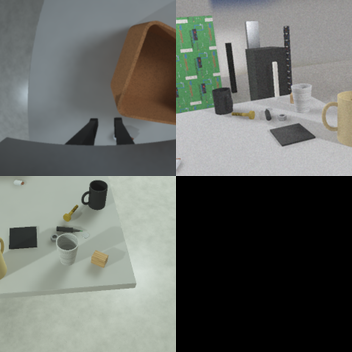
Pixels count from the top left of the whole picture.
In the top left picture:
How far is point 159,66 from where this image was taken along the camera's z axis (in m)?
0.200

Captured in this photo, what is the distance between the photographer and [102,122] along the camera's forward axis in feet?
0.800

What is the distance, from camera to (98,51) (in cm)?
20.0

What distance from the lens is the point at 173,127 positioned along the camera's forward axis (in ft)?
0.808

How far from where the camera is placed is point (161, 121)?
158 mm

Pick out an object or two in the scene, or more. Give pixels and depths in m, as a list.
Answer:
- bin [166, 76]: 0.205 m

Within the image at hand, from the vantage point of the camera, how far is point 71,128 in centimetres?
25.1

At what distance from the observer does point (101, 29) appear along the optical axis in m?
0.188

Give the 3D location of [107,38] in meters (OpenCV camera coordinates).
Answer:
(0.026, -0.072, 0.192)

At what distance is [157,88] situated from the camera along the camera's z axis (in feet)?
0.700
